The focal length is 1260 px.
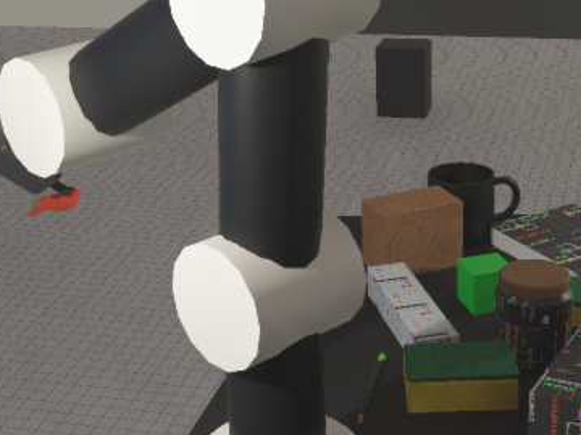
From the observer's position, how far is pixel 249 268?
980 millimetres

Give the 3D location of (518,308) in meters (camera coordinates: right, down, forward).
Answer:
(0.229, 0.091, 1.260)

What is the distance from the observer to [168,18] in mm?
977

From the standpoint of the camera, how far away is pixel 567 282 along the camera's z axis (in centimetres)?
126.3

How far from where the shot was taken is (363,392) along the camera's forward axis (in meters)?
1.265

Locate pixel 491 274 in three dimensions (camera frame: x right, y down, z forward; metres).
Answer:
(0.224, 0.064, 1.400)

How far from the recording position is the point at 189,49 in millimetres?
973

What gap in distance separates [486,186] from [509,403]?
41.6 centimetres

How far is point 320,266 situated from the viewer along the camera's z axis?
3.335 ft

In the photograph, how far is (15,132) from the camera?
116.1cm

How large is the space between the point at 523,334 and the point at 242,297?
39.9 centimetres

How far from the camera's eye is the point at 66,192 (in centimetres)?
132.5

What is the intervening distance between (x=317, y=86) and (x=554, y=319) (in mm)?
446

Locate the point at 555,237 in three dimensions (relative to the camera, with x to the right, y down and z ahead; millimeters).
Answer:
(325, 25, 1541)

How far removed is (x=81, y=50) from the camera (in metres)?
1.114
